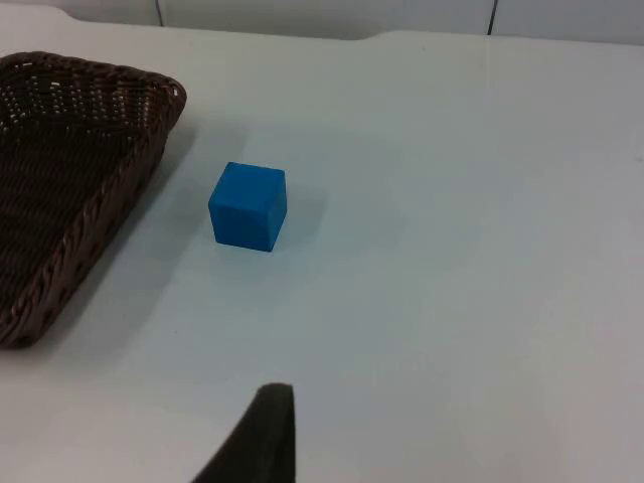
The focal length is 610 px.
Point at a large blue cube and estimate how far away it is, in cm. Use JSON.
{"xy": [249, 206], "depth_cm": 47.7}
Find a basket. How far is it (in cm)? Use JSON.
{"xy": [102, 215], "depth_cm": 45.1}
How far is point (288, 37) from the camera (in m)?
0.727
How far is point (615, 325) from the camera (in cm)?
45.7
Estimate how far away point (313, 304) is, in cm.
47.4
